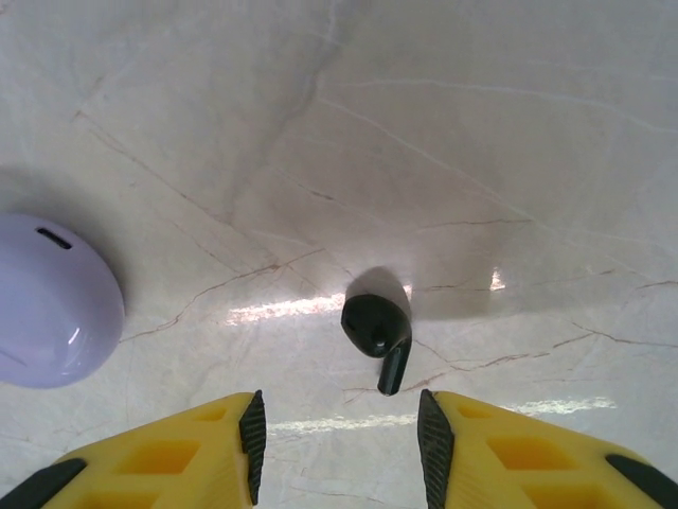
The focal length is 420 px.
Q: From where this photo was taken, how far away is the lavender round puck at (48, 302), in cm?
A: 9.9 centimetres.
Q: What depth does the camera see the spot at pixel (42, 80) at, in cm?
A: 9.4 centimetres.
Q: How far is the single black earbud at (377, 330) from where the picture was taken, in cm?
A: 10.1 centimetres.
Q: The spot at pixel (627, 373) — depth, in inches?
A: 4.3 inches.
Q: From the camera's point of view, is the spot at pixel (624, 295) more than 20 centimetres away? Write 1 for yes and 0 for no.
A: 0
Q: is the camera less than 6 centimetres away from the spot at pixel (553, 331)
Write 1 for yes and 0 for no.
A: 0
